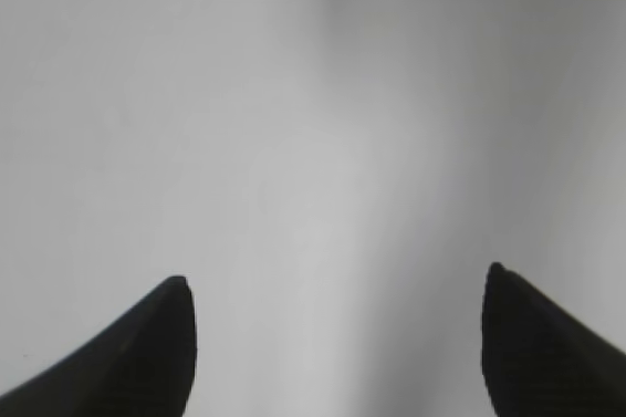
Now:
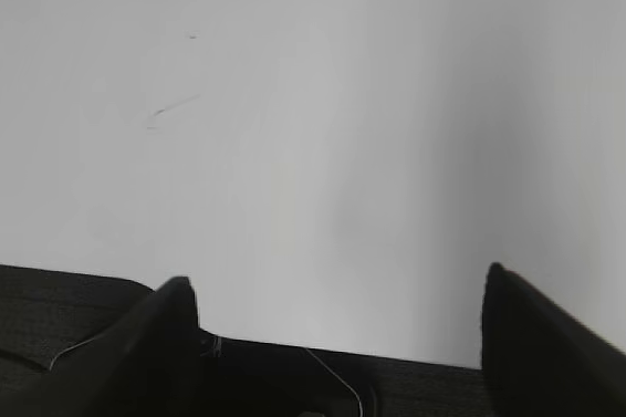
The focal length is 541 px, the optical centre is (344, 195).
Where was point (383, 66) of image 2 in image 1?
[264, 353]
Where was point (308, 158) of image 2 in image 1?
out of view
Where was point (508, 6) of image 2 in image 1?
[389, 298]
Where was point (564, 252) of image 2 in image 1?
out of view
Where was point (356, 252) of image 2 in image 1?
out of view
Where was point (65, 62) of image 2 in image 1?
out of view
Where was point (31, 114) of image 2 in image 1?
out of view
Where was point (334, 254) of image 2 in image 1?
out of view
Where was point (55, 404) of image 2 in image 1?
on the gripper
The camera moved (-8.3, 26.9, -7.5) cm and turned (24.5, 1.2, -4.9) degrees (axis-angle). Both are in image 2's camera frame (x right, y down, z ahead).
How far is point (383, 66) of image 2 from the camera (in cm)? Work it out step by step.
Same point in image 1: (264, 353)
Lens distortion: small
Corrected for the turn = (264, 353) rotated by (-24.5, -1.2, 4.9) degrees = (201, 651)
Disparity in y = 651 - 66 = 585 px
Pixels from centre = 651 - 195 = 456 px
Depth = (focal length × move down - pixels from centre × move ahead) / disparity = (541 × 26.9 - 456 × (-7.5)) / 585 = (14552.9 - (-3420)) / 585 = 17972.9 / 585 = 30.7 cm
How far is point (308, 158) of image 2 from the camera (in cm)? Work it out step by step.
Same point in image 1: out of view, so can't triangulate
Depth ≈ 30.6 cm
